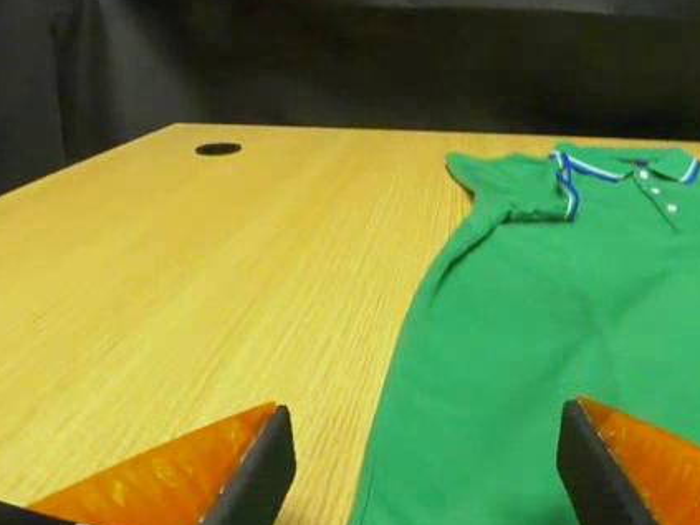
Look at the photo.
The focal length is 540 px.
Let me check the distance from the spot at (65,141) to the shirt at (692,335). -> Close to 874 millimeters.
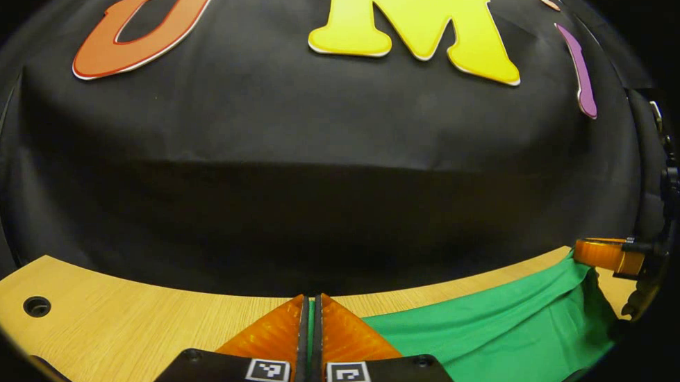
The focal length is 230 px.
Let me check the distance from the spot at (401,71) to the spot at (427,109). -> Close to 44 millimeters.
